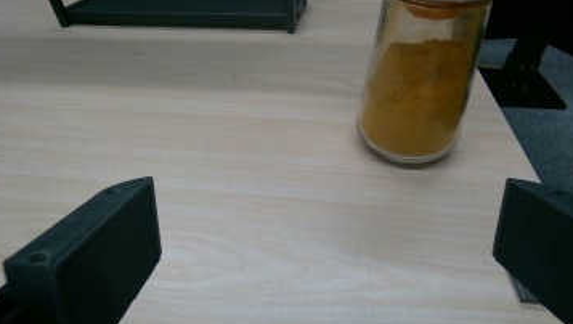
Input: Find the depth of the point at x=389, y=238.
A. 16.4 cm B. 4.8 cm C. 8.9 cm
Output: A
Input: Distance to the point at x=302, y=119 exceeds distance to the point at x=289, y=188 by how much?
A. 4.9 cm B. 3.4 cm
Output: A
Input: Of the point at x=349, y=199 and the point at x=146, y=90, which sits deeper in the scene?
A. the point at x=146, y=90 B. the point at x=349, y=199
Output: A
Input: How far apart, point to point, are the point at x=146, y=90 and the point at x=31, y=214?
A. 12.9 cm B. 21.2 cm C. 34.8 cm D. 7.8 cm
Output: A
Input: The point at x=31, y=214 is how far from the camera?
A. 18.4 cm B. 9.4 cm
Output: A
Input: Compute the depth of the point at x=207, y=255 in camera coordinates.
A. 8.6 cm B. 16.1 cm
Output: B
